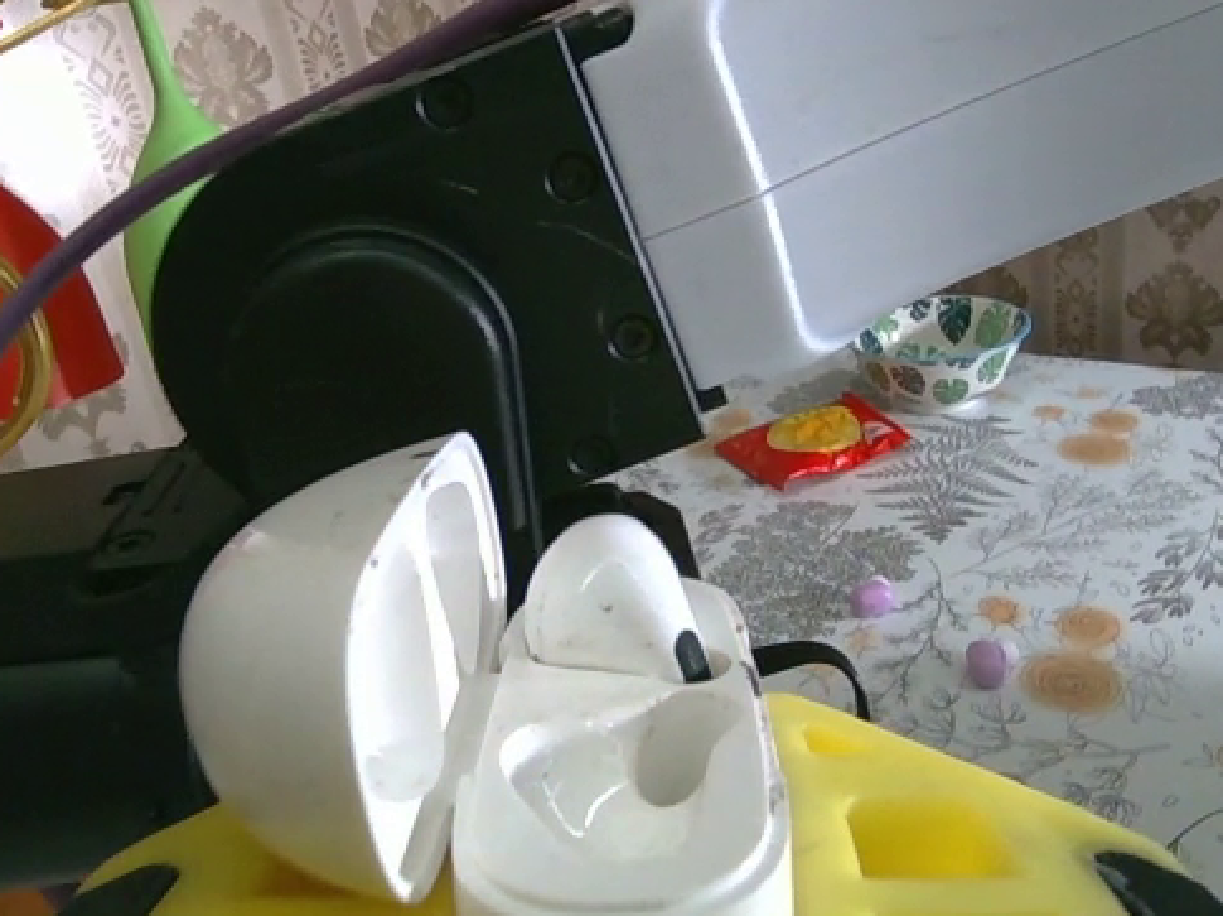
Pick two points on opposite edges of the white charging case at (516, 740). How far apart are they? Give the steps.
Actual span ≈ 3.9 cm
Endpoints: (218, 556), (793, 911)
Span in the image = sqrt((793 - 218)^2 + (911 - 556)^2) = 676 px
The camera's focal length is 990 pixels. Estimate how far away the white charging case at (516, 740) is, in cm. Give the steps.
Depth = focal length * actual span / span in the image = 990 * 3.9 / 676 = 5.7 cm
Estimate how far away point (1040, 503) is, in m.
0.546
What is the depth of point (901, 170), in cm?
13.0
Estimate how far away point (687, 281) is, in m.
0.128
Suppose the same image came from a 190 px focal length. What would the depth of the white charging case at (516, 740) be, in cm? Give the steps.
Depth = focal length * actual span / span in the image = 190 * 3.9 / 676 = 1.1 cm
